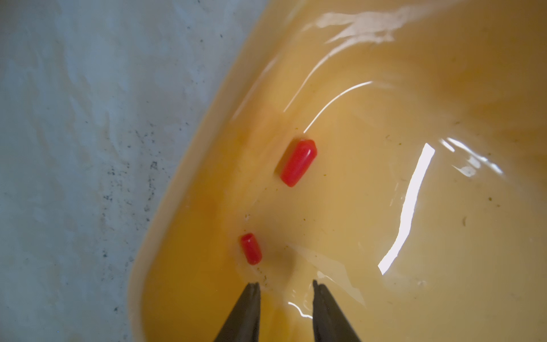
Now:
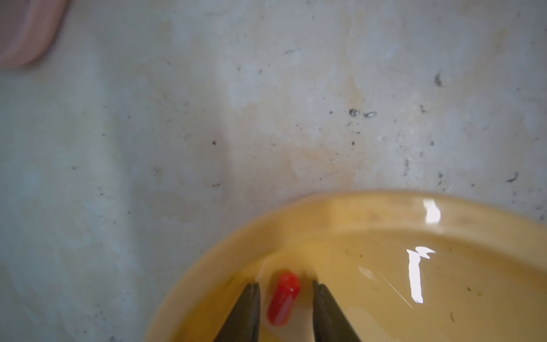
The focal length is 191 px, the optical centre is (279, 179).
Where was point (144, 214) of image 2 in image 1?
[237, 44]
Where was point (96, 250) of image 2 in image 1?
[172, 63]
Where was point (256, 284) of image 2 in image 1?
moved
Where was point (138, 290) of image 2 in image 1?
[200, 121]
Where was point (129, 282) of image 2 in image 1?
[194, 109]
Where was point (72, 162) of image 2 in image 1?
out of view
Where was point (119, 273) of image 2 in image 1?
[187, 96]
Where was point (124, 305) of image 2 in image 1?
[180, 130]
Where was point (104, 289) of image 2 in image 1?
[166, 107]
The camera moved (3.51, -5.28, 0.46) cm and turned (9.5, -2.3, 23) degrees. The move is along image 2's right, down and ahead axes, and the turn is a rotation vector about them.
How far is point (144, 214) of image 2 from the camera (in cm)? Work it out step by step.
Same point in image 1: (237, 44)
Lens distortion: small, but non-square pixels can throw off triangulation
Depth ≈ 10.3 cm
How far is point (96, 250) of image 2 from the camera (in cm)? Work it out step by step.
Same point in image 1: (172, 63)
Lens distortion: small, but non-square pixels can throw off triangulation
Depth ≈ 10.9 cm
